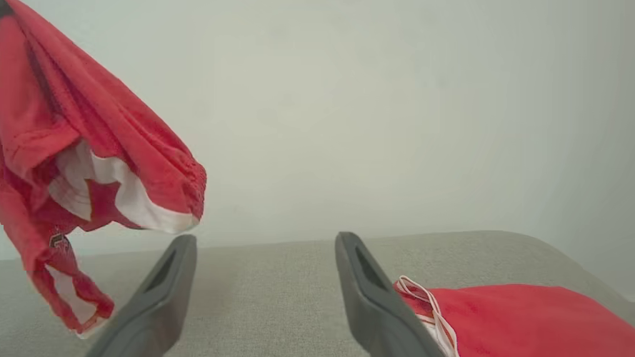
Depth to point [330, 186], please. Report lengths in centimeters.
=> ~67.5 cm
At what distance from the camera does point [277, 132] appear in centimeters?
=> ~64.4 cm
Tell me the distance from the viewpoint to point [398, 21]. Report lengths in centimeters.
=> ~60.9 cm
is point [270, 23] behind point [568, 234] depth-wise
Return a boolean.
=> false
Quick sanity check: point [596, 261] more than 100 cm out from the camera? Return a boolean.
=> false
